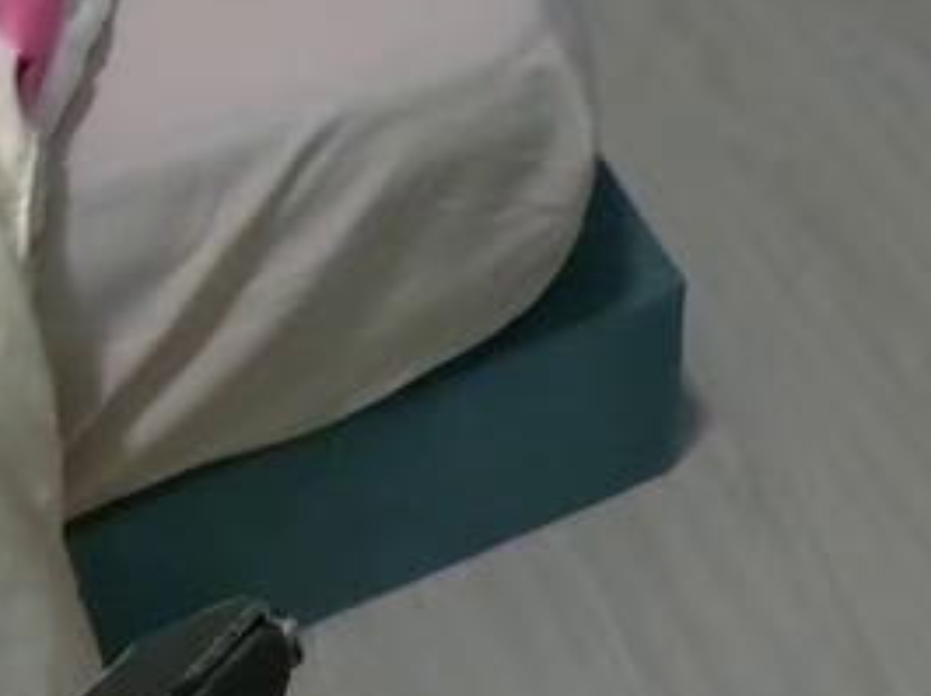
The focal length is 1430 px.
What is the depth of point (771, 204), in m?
1.008
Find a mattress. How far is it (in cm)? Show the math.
Pixel: (330, 138)
Endpoints: (101, 60), (590, 167)
Size in the image = √((590 - 101)² + (167 - 60)²) = 501 px
Physical size ≈ 19.7 cm
Distance = focal length · physical size / size in the image = 1430 · 19.7 / 501 = 56.2 cm
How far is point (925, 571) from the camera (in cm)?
86.7
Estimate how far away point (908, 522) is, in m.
0.883
